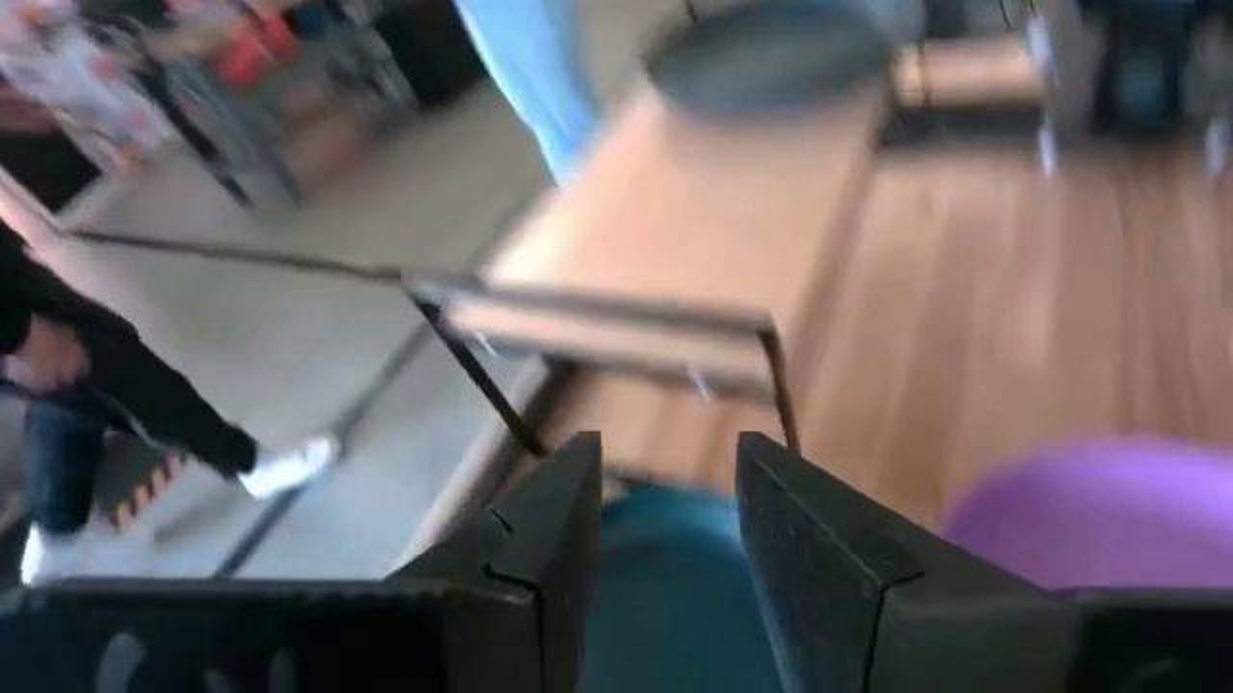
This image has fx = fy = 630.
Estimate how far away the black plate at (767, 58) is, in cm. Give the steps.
Actual size ~ 15.7 cm
Opposite edges: (651, 81), (884, 34)
Size in the image = sqrt((884 - 651)**2 + (81 - 34)**2) = 238 px
Depth = focal length * actual size / size in the image = 630 * 15.7 / 238 = 41.6 cm
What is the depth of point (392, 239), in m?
2.717
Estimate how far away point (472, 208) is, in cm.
267.0
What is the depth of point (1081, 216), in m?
0.471
